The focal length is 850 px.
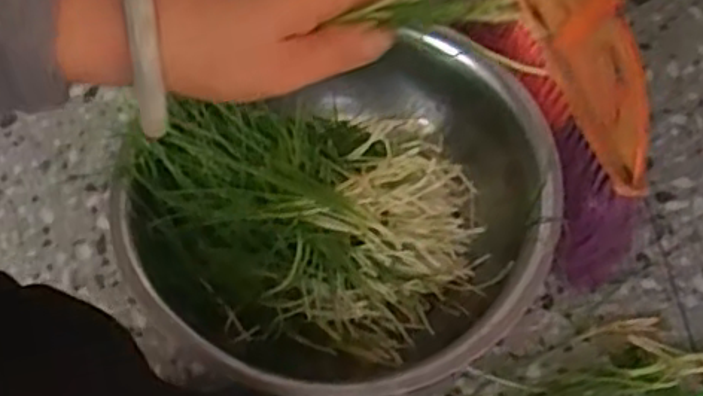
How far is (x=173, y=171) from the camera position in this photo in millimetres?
678

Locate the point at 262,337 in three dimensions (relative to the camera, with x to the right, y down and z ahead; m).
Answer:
(-0.073, 0.115, 0.695)

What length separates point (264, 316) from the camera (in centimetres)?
68.0

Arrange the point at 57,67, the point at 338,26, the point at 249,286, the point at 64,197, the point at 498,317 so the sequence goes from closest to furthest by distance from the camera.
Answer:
the point at 57,67
the point at 338,26
the point at 498,317
the point at 249,286
the point at 64,197

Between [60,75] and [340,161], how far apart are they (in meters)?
0.368

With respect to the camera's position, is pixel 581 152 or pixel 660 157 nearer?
pixel 581 152

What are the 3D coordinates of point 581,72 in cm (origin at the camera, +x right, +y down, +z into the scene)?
(18.2, -9.9, 68.4)

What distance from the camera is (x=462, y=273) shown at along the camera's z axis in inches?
27.60

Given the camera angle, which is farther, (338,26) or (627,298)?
(627,298)

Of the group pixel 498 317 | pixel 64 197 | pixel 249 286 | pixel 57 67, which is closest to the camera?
pixel 57 67

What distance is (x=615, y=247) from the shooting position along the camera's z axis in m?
0.680

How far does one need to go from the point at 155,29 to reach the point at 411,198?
0.380m

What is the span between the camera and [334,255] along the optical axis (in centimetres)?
65.7

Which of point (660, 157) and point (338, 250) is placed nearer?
point (338, 250)

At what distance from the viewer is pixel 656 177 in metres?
0.769

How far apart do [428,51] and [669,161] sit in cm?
24.4

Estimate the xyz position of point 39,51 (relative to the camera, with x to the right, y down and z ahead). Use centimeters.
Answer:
(-11.4, -5.3, 30.6)

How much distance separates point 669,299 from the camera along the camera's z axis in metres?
0.717

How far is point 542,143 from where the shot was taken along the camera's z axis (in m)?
0.653

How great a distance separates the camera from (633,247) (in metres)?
0.736

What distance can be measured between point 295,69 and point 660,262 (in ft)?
1.623

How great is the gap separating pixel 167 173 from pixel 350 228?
0.158 meters

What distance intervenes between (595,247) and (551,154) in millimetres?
88
